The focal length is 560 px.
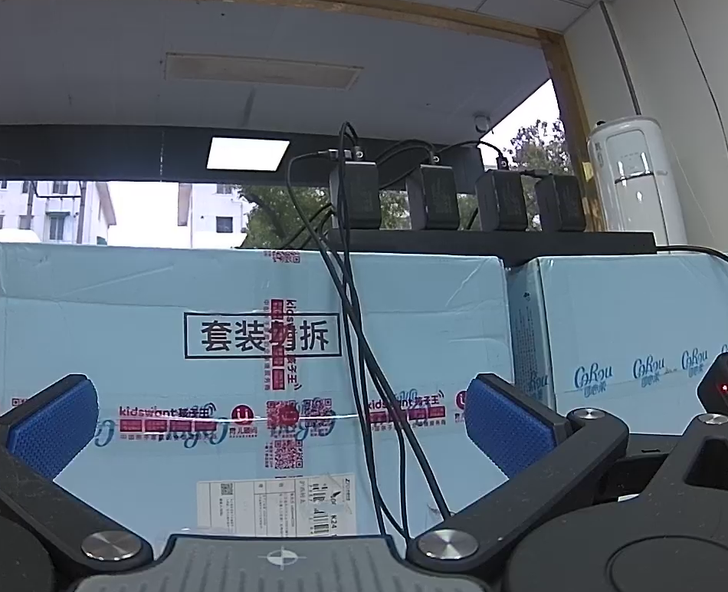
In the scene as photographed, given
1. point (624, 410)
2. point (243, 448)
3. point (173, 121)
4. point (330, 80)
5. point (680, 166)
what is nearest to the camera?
point (243, 448)

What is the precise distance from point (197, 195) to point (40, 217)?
111.7 cm

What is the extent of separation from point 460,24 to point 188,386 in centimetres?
285.5

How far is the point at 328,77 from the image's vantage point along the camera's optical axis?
333.0 centimetres

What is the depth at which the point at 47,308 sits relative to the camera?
0.390m

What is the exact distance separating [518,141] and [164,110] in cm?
241.9

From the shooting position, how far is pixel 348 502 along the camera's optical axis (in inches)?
17.95

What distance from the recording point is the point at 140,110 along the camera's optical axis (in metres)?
3.439

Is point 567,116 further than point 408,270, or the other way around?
point 567,116

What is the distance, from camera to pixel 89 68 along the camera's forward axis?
2858 millimetres

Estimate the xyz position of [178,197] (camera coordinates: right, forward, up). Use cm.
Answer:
(-128.5, 379.5, 67.9)

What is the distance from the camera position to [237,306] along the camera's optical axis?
453mm

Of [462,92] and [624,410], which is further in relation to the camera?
[462,92]

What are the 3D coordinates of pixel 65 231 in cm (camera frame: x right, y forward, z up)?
(-196.3, 341.1, 40.2)

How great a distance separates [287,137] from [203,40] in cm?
127.4

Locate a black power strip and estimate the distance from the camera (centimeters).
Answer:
[487,238], 57.8 centimeters

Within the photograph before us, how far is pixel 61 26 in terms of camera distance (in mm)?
2409

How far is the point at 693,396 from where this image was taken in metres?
0.617
